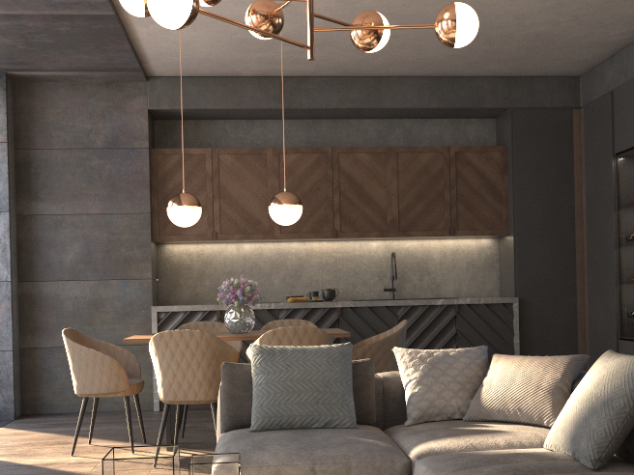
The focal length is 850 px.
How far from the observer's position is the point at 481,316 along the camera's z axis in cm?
795

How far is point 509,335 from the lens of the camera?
26.1 feet

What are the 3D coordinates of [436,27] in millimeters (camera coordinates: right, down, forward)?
(517, -906, 3764)

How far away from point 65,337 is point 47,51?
100 inches

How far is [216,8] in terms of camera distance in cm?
614

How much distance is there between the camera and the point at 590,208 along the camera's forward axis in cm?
796

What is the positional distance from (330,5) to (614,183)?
3079mm

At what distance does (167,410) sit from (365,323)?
9.85ft

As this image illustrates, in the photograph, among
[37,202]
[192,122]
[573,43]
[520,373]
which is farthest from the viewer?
[192,122]

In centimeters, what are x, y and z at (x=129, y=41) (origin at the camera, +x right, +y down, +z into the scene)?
(-146, -152, 676)

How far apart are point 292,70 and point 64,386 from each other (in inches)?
139

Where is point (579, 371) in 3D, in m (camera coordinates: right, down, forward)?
(1.28, 0.65, 4.10)

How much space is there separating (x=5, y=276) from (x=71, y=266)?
596mm

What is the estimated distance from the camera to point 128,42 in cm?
674

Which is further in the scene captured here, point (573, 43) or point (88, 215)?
point (88, 215)

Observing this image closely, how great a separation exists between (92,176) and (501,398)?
4.95 metres

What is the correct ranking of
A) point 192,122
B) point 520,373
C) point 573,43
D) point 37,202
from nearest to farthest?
point 520,373 < point 573,43 < point 37,202 < point 192,122

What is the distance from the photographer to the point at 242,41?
694cm

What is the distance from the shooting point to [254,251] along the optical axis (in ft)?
27.5

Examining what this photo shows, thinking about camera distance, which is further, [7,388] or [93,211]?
[93,211]

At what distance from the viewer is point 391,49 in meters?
7.25

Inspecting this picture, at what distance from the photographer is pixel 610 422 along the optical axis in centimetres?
302
